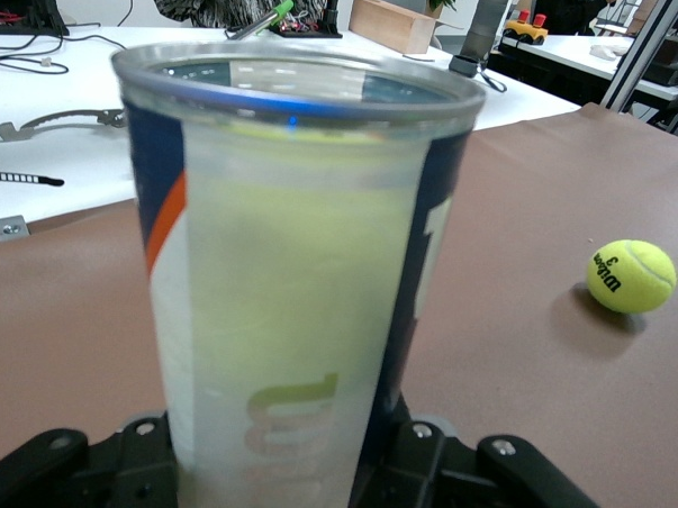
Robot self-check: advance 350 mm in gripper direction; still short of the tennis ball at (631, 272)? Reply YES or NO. NO
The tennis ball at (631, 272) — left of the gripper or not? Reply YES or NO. NO
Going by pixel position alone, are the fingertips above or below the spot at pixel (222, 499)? above
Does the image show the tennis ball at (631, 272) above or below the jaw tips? above
